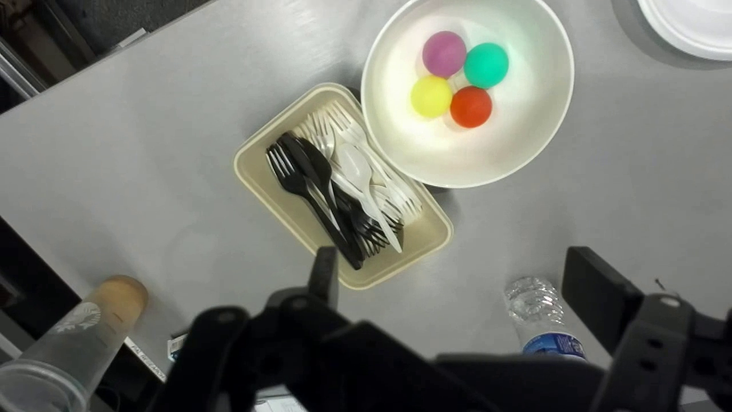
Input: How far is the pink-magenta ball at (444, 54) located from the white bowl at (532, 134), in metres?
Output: 0.109 metres
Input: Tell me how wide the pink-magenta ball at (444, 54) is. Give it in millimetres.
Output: 39 millimetres
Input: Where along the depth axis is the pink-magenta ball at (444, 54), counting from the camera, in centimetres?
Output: 37.0 centimetres
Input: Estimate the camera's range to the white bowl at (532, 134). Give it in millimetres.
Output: 384 millimetres
